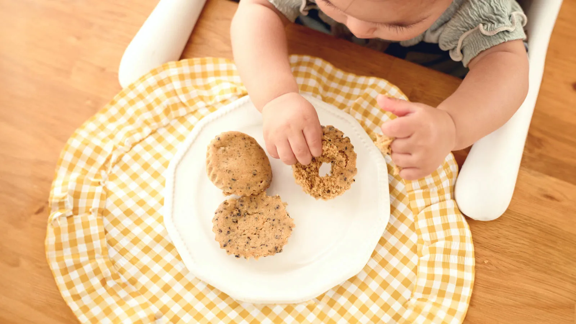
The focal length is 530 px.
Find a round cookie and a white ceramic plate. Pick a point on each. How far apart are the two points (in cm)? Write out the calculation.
Round cookie: pixel (252, 226), depth ≈ 47.6 cm
White ceramic plate: pixel (316, 221), depth ≈ 49.9 cm
Gap in the image plane ≈ 5.8 cm
Depth gap = 49.9 - 47.6 = 2.3 cm
Total distance = sqrt(gap in the image plane^2 + depth gap^2) = sqrt(5.8^2 + 2.3^2) = 6.2 cm
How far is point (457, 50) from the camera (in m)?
0.512
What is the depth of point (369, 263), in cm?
49.7
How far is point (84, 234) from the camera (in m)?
0.490
